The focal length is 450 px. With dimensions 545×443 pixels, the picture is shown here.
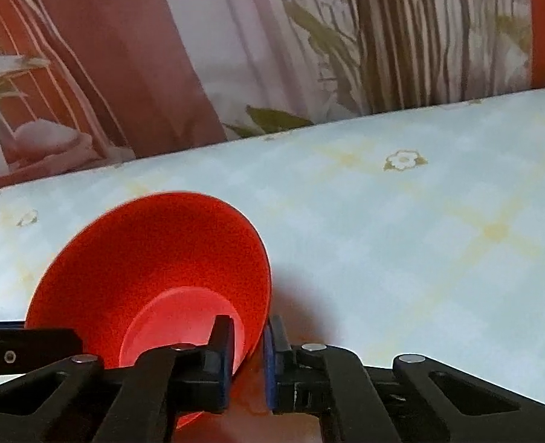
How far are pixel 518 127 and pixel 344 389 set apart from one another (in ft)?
0.824

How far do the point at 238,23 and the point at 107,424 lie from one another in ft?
1.086

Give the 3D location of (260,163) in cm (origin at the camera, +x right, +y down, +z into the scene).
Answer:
(-0.8, -4.0, 31.0)

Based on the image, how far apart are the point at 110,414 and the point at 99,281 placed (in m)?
0.127

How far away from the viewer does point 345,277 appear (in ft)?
0.730

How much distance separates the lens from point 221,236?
0.171m

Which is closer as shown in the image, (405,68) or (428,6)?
(428,6)

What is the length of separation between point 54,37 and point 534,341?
1.392ft

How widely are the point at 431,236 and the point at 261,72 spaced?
0.215 meters

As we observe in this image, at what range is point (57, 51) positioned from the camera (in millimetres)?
366

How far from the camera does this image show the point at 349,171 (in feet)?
0.905

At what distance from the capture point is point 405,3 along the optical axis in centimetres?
29.7

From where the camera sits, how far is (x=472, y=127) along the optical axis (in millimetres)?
273

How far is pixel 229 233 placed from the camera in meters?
0.166

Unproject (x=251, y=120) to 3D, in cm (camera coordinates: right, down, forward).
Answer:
(-1.9, -9.2, 40.7)

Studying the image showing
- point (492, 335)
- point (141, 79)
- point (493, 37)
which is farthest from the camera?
point (141, 79)

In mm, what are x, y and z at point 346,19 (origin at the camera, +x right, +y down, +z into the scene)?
(57, -152, 315)

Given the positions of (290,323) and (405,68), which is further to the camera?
(405,68)

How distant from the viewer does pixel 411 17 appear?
0.304m

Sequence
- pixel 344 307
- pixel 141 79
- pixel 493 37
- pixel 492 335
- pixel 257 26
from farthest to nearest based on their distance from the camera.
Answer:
pixel 141 79, pixel 257 26, pixel 493 37, pixel 344 307, pixel 492 335

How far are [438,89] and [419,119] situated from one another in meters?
0.068

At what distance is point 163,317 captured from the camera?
188 mm

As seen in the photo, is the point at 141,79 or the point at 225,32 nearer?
the point at 225,32
